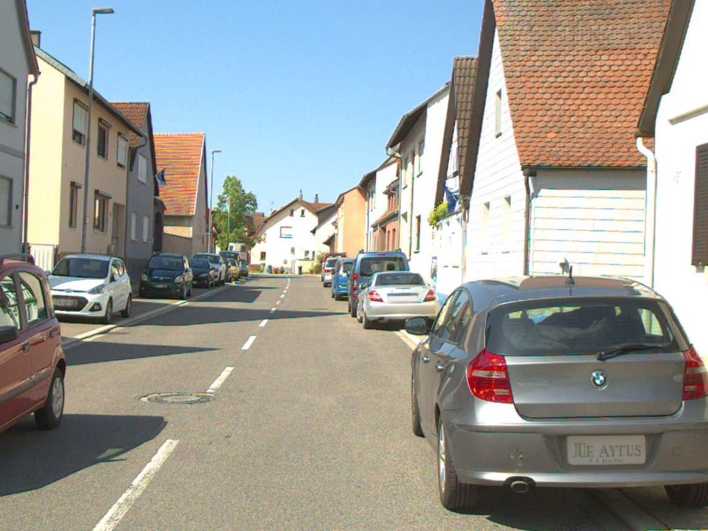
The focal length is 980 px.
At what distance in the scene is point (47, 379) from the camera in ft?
27.1

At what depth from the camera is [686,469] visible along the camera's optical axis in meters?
5.70

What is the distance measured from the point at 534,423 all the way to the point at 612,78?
52.9 feet

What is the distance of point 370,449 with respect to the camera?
8375 millimetres

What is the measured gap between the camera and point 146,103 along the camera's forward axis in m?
50.1

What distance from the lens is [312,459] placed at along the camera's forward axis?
7852mm

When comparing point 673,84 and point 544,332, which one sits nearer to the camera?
point 544,332

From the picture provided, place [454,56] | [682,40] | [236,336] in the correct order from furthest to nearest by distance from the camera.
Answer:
[454,56]
[236,336]
[682,40]

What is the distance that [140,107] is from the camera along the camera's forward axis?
50107 millimetres

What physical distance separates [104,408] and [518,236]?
40.7ft

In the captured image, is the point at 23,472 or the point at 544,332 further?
the point at 23,472

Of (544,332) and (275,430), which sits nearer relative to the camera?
(544,332)

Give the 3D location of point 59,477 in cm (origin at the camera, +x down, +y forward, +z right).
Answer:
(147, 702, -214)

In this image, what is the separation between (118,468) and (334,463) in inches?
66.9

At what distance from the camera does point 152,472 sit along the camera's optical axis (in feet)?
24.0

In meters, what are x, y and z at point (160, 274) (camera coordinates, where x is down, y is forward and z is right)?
(0.31, 35.50, -7.06)

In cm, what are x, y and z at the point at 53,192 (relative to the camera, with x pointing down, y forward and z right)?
(-238, 3309, -1031)

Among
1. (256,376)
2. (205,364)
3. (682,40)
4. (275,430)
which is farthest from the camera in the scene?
(205,364)

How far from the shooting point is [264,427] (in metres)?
9.30

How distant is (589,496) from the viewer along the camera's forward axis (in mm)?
6501

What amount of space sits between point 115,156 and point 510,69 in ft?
83.4

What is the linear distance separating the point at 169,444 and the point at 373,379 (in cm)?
543

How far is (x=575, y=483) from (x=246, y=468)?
2881 millimetres
